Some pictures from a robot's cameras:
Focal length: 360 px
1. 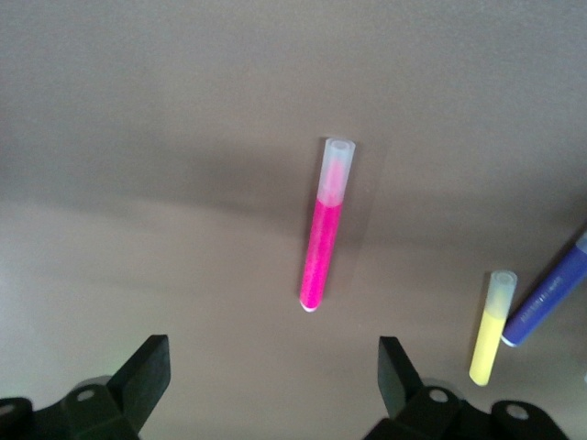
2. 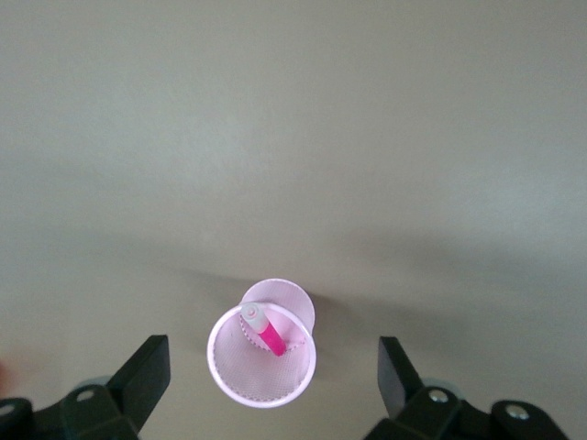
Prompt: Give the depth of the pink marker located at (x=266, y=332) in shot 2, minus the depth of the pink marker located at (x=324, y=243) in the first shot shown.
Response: 3.5 in

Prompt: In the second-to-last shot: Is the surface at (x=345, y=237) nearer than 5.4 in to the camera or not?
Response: no

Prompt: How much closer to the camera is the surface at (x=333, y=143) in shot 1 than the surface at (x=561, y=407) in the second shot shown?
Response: 7.3 in

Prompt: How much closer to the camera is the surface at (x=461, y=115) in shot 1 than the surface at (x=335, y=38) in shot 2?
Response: 7.1 in

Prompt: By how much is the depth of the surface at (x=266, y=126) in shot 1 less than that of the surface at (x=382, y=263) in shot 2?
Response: 7.3 in

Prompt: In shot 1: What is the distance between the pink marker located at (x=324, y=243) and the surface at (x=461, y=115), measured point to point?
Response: ~4.1 in

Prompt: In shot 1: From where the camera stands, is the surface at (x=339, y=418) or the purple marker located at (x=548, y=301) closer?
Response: the purple marker located at (x=548, y=301)

